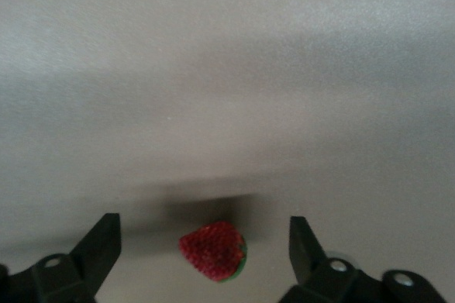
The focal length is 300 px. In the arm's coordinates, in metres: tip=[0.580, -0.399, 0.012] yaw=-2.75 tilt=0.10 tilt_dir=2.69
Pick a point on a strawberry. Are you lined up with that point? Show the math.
Strawberry: at (214, 248)
Where the gripper would land: (205, 232)
Gap right in the picture ≈ 0.005 m
Gap up in the picture ≈ -0.006 m
Picture right, in the arm's axes = (cos(yaw), sin(yaw)) = (cos(-2.75), sin(-2.75)) = (-0.924, -0.382)
Picture up, in the arm's axes = (-sin(yaw), cos(yaw)) = (0.382, -0.924)
Move = gap right × picture right + gap up × picture up = 0.005 × (-0.924, -0.382) + (-0.006) × (0.382, -0.924) = (-0.007, 0.004) m
Goal = tip + move = (0.580, -0.399) + (-0.007, 0.004) = (0.573, -0.395) m
Length of the move = √((-0.007)² + 0.004²) = 0.008 m
Lined up (within 0.02 m)? 0.008 < 0.02, so yes
